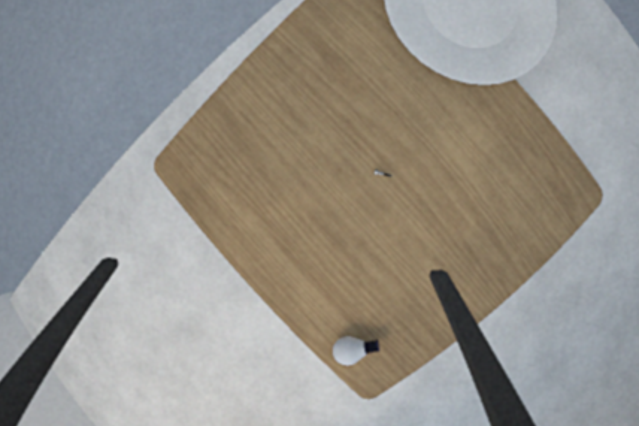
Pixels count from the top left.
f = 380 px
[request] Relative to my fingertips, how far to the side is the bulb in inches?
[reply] Maybe 2.2 in to the right.
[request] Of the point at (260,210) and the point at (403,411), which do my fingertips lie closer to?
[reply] The point at (260,210) is the nearer one.
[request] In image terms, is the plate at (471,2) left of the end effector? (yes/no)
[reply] no
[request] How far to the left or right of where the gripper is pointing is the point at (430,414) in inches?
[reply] It's 5.8 in to the right.
